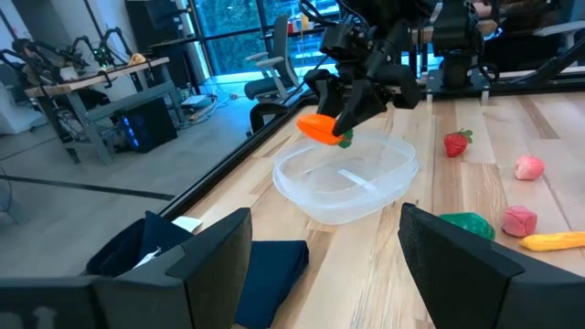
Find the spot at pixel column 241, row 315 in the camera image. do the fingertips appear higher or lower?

Higher

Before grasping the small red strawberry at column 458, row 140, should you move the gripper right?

Yes

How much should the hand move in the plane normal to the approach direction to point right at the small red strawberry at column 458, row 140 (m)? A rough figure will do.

0.22m to the right, then 0.05m down

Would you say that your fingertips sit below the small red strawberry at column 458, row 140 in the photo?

Yes

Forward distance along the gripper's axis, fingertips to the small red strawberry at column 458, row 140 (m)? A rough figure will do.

About 0.32m

